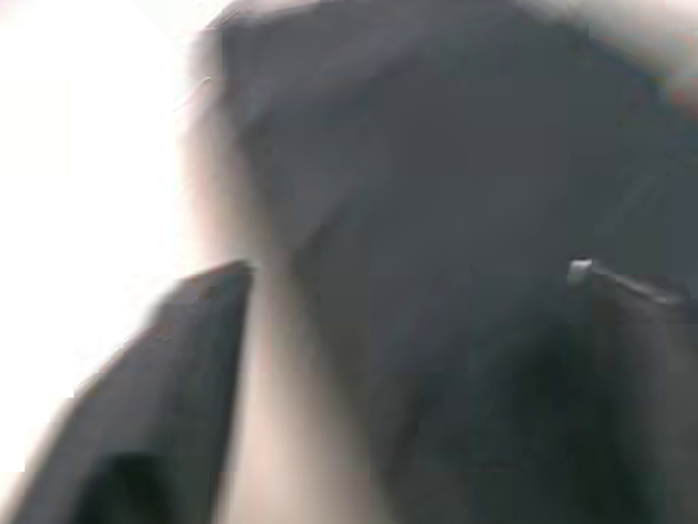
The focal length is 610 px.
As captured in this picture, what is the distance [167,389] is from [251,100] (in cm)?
15.4

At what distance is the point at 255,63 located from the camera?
0.22m

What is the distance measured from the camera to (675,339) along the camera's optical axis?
74 millimetres

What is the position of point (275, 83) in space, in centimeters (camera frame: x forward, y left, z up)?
(20.6, 2.5, 6.0)

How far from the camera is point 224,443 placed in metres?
0.08

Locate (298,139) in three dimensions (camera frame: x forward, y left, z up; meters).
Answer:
(0.187, 0.016, 0.038)

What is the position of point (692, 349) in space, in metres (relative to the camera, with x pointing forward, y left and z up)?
(0.071, -0.041, -0.010)

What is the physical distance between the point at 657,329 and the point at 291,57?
6.69 inches

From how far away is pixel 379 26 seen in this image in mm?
223

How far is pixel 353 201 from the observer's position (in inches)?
6.66

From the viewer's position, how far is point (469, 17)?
0.23 m

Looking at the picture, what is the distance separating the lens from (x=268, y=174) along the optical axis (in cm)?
18.6

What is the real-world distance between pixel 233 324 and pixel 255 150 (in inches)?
4.61

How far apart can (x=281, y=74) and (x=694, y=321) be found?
0.17 metres

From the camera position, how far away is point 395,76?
20.3cm

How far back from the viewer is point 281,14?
23.9 cm

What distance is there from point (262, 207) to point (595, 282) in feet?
0.37
